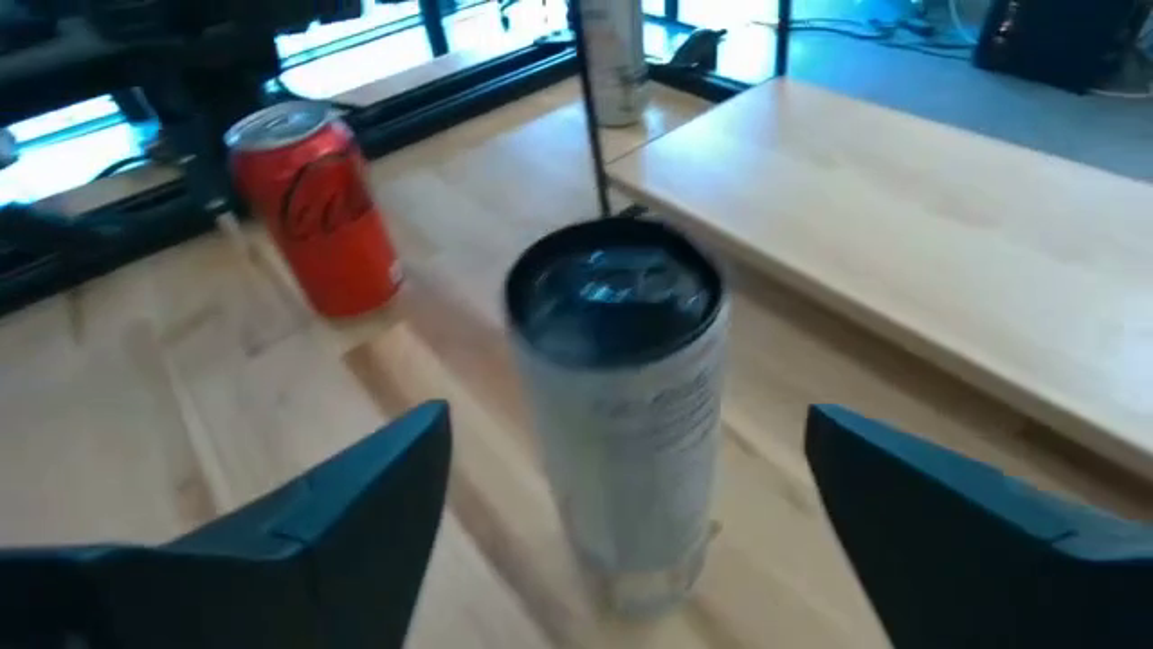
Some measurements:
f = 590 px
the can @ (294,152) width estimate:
0.06m.
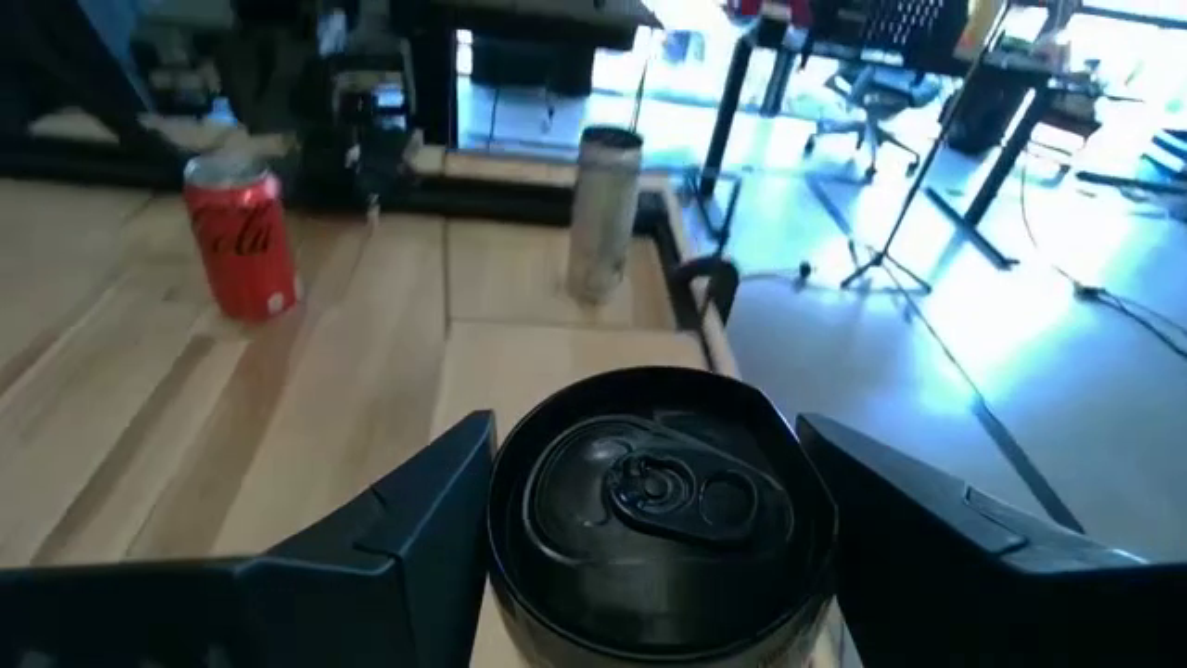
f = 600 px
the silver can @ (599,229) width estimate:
0.05m.
